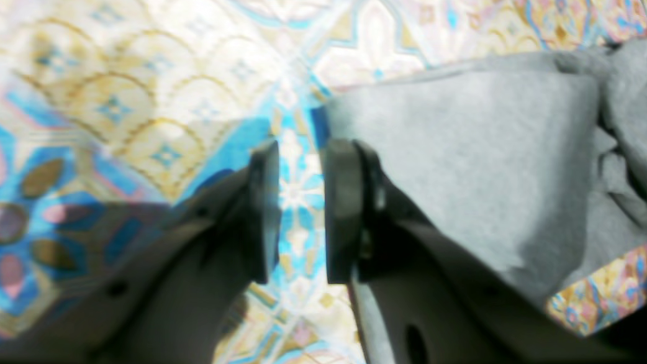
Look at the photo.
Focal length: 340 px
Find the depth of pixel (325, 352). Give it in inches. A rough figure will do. 7 in
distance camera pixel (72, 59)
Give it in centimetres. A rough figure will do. 14 cm
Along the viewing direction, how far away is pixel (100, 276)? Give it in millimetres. 142 mm
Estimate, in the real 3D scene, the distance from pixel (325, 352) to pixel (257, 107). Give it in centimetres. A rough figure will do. 14 cm
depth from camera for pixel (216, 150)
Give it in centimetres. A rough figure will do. 16 cm
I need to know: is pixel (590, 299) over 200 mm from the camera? Yes
